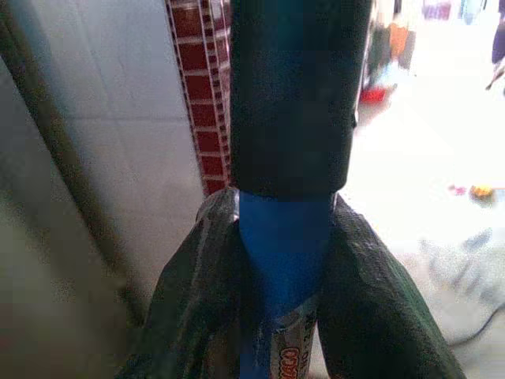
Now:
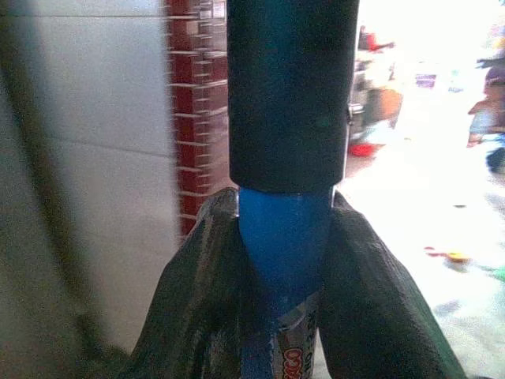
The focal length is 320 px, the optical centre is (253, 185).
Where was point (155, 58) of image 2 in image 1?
[157, 16]
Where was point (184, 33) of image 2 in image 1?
out of view
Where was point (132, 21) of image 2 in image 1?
out of view
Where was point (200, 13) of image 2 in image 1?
out of view
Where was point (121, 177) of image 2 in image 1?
[140, 148]
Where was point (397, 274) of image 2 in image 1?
on the gripper
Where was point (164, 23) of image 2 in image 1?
out of view
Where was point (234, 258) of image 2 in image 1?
on the gripper
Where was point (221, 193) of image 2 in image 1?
on the gripper
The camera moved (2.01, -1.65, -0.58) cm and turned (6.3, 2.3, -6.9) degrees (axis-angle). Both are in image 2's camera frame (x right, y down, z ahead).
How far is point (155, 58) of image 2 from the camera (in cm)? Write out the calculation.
In image 1: (157, 16)
Lens distortion: small
Corrected for the turn = (157, 16) rotated by (-6.3, -2.3, 6.9) degrees = (166, 47)
Shift in x = 166 - 155 = 11 px
Pixels from centre = 166 - 253 = -87 px
Depth = (focal length * move right - pixels from centre * move ahead) / shift = (320 * 2.01 - (-87) * (-0.58)) / 11 = (643.2 - 50.46) / 11 = 592.74 / 11 = 53.9 cm
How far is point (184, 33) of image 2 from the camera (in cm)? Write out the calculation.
In image 1: out of view, so can't triangulate
Estimated depth ≈ 50.2 cm
